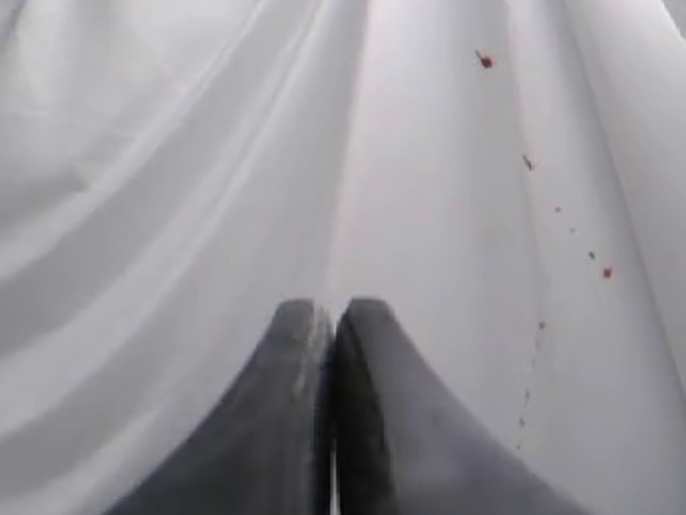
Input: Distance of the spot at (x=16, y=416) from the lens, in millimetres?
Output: 1019 mm.
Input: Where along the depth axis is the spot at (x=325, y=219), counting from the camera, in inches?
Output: 35.4 in.
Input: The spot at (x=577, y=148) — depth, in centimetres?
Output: 86.9 cm.
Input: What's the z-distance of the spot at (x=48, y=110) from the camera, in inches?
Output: 39.0 in.
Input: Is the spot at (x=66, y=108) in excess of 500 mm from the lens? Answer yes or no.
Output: Yes.
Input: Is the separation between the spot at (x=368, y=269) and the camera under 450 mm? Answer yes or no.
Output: No.
